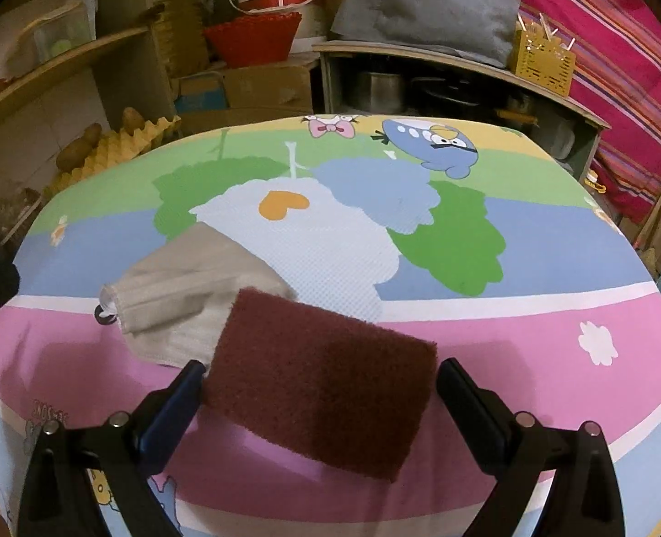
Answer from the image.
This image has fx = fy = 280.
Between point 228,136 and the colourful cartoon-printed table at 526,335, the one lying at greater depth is point 228,136.
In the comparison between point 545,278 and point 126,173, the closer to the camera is point 545,278.
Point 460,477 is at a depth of 8 cm.
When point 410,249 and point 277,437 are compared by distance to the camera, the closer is point 277,437.
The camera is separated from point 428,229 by 17 cm.
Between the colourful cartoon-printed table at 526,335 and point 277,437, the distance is 13 cm.
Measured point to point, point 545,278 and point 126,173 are 40 cm apart.
